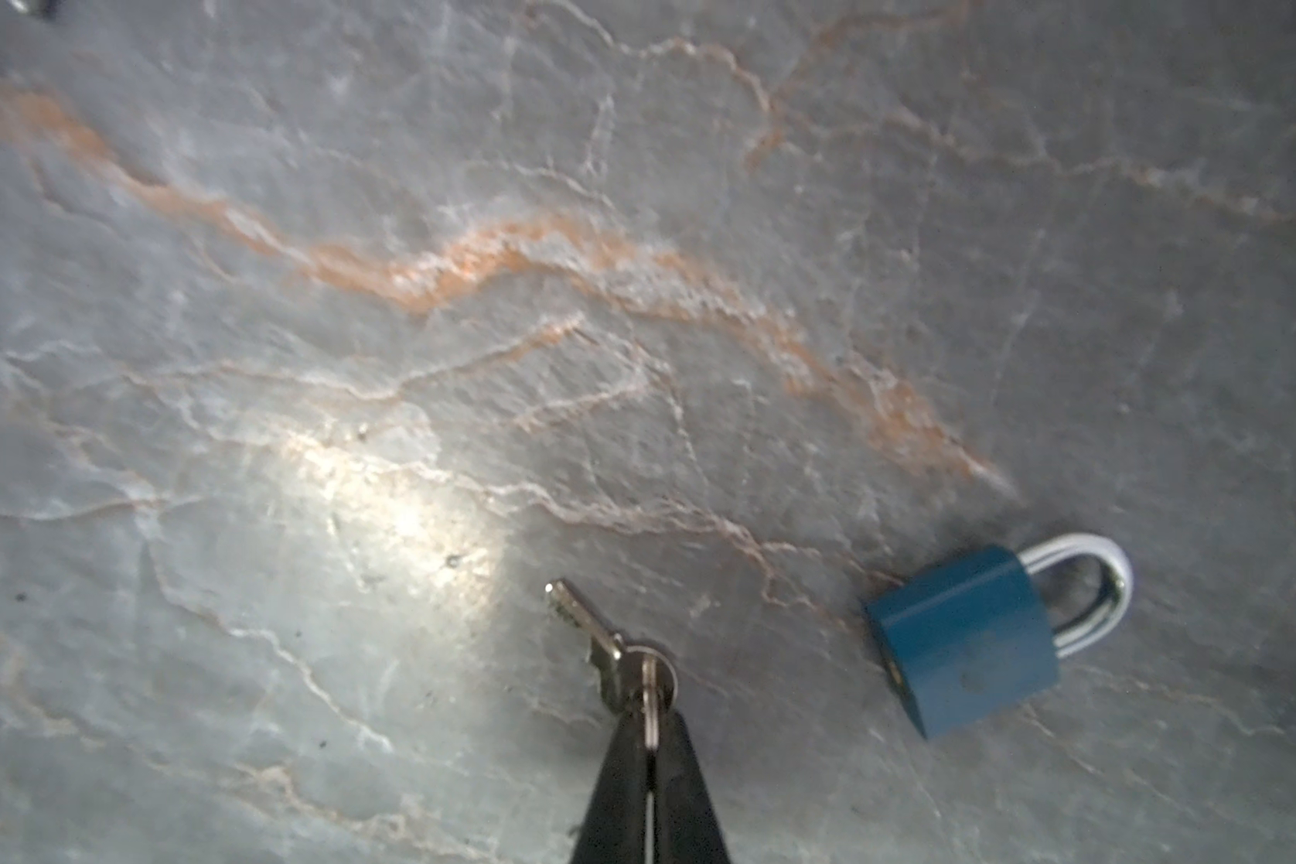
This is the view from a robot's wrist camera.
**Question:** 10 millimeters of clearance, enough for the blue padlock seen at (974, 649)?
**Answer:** no

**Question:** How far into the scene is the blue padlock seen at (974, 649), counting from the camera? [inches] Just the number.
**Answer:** 3.3

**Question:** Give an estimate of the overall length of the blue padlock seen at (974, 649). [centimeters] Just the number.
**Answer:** 4.4

